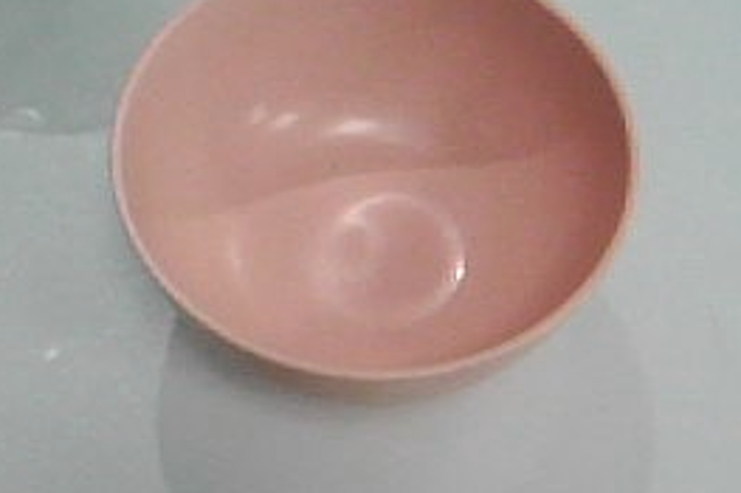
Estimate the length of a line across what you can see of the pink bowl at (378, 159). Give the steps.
Physical span ≈ 13.4 cm
Edge pixels: (114, 164), (635, 164)
Span in pixels = 635 - 114 = 521 px
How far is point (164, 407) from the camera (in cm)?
38.4
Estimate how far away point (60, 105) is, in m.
0.433
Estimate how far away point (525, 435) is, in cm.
38.1
